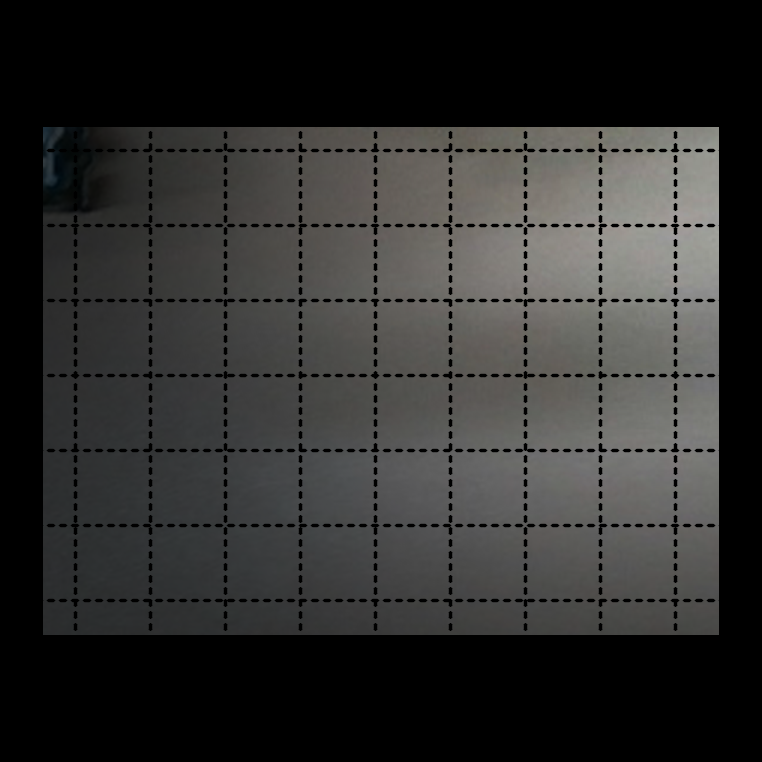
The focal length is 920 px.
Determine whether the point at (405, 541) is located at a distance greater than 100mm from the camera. yes
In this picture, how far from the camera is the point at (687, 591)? 227mm, roughly.
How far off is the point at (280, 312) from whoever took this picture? Roughly 229mm.
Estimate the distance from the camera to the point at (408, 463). Estimated at 227mm.
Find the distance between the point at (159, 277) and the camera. 229mm from the camera.
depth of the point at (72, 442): It's 226mm away.
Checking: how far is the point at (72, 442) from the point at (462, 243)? My estimate is 109mm.
